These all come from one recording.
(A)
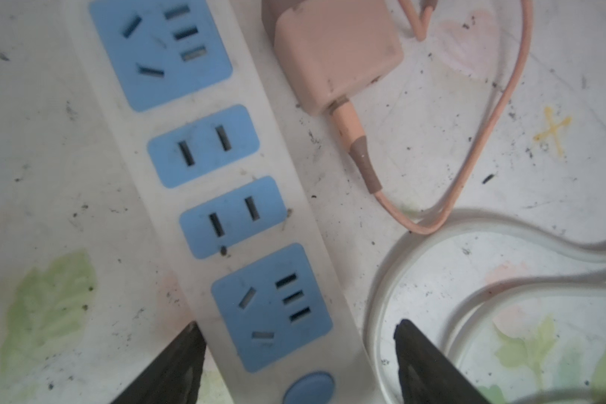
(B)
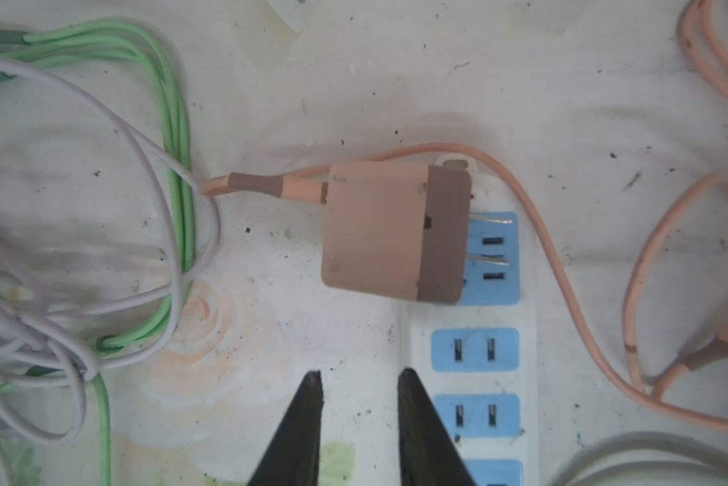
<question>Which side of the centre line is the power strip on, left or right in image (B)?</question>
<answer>right</answer>
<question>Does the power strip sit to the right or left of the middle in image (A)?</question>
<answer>left</answer>
